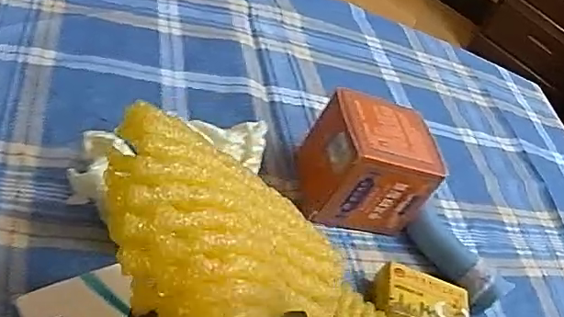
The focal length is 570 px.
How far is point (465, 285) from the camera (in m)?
0.238
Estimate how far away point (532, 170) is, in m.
0.348
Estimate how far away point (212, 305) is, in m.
0.103
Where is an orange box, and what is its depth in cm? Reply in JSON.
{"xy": [372, 164], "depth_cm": 22.1}
